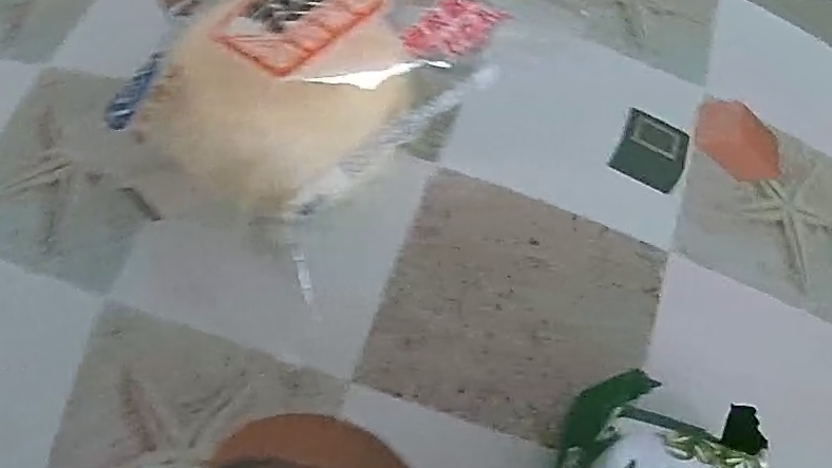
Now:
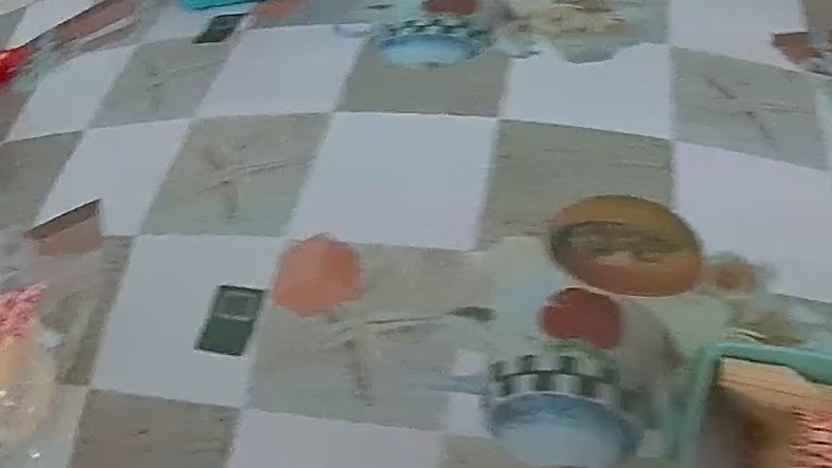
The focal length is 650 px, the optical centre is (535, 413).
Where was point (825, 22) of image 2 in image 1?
out of view
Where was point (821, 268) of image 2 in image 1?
out of view
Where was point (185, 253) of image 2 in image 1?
[582, 56]
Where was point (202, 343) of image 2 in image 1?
[617, 163]
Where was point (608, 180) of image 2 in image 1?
out of view
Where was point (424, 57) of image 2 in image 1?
out of view
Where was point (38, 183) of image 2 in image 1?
out of view
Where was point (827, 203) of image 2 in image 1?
out of view
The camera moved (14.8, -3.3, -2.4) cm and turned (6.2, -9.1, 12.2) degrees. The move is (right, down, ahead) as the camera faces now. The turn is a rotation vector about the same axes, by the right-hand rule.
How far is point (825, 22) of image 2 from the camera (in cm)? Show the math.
Same point in image 1: out of view, so can't triangulate
Depth: about 25.4 cm
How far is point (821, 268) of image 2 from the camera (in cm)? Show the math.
Same point in image 1: out of view, so can't triangulate
Depth: about 21.2 cm
